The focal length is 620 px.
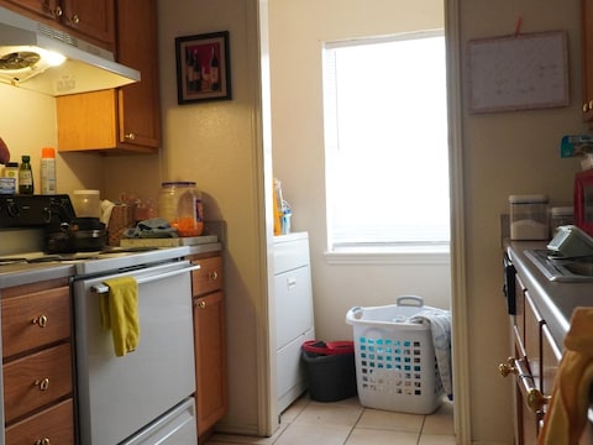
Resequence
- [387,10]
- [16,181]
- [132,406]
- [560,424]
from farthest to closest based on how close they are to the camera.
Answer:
[387,10] → [16,181] → [132,406] → [560,424]

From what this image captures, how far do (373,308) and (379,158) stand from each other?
961mm

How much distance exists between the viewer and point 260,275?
288 centimetres

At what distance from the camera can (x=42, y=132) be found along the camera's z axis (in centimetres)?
268

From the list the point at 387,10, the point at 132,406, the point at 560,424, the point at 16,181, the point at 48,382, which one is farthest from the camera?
the point at 387,10

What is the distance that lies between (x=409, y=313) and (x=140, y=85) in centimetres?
192

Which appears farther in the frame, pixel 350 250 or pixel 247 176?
pixel 350 250

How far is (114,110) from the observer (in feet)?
8.81

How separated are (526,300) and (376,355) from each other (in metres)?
1.94

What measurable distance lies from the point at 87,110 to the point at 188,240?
2.47 feet

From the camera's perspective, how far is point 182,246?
255 centimetres

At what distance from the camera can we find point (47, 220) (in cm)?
254

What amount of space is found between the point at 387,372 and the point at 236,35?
185 cm

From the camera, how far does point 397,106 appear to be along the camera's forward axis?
12.7 ft

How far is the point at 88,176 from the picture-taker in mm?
2980

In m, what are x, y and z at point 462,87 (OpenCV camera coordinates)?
(0.70, -0.57, 2.64)

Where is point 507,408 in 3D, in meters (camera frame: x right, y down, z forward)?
(0.89, 0.78, 2.63)

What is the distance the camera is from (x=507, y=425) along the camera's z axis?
2.63 metres

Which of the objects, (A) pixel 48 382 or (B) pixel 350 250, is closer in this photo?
(A) pixel 48 382

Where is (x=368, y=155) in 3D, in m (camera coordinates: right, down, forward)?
(0.46, -0.43, 3.93)

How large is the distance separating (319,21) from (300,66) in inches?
11.9

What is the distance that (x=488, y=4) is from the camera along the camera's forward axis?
2600 mm

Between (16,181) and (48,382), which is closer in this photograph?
(48,382)
